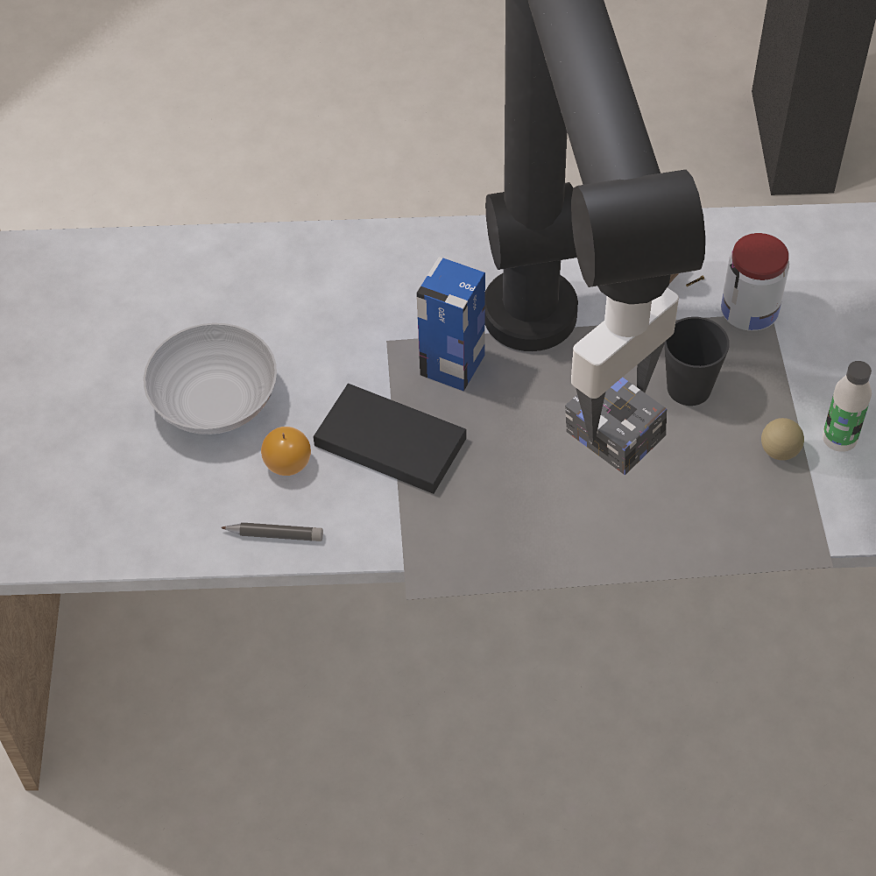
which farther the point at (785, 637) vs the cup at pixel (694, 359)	point at (785, 637)
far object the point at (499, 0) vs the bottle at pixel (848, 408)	point at (499, 0)
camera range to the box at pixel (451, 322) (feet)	7.6
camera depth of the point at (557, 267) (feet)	7.9
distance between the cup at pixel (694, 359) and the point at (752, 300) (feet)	0.4
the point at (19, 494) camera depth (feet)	7.7
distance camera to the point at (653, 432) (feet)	6.5
